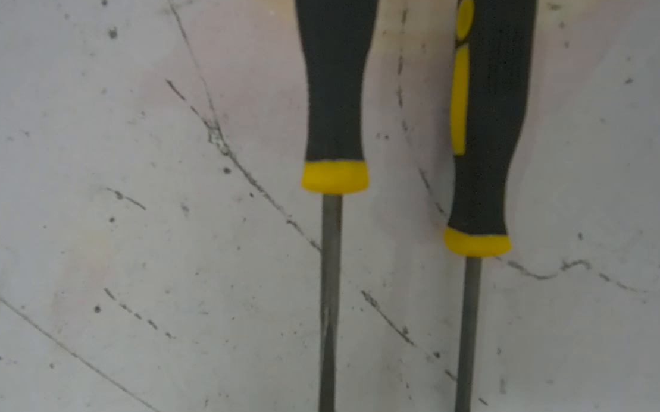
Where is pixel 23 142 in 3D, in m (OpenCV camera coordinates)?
(-0.080, -0.015, 0.104)

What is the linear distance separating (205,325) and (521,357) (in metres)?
0.090

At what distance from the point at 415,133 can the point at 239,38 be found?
0.050 meters

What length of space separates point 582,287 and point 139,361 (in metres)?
0.126

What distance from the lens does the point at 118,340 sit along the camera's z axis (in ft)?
0.351

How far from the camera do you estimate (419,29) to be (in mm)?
108

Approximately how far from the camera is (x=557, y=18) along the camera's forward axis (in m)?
0.109

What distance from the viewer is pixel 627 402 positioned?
0.378ft

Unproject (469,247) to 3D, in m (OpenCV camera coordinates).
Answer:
(0.033, 0.010, 0.096)

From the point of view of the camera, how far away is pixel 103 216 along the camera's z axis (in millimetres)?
105

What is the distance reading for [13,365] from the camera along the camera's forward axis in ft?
0.347

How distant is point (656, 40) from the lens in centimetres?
11.1

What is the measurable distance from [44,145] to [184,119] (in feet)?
0.122

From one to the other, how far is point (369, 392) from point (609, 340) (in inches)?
2.76

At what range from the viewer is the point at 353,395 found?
111 mm

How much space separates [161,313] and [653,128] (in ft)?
0.464

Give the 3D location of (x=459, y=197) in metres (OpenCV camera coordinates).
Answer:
(0.032, -0.001, 0.100)

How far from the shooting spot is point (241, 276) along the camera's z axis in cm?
10.8
